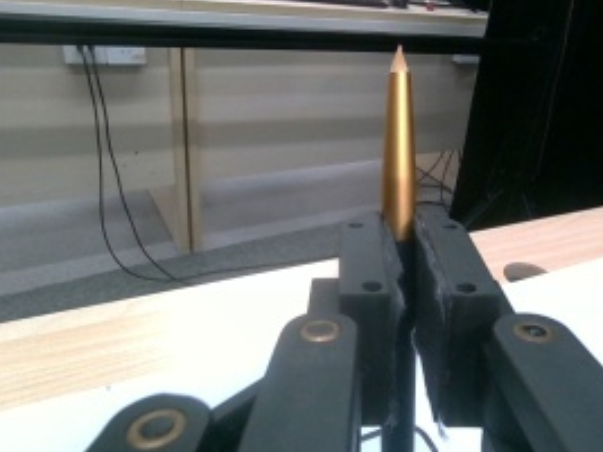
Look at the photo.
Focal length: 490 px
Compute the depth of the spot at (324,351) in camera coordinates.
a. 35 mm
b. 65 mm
b.
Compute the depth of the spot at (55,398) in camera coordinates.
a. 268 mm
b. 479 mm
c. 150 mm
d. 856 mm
a.
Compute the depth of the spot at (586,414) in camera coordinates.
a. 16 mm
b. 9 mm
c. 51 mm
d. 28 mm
c.
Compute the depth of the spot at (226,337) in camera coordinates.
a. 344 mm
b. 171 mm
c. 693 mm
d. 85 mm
a.
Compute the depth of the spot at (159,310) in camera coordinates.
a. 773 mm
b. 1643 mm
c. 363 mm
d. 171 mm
c.
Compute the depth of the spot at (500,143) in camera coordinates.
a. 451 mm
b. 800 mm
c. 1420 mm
c.
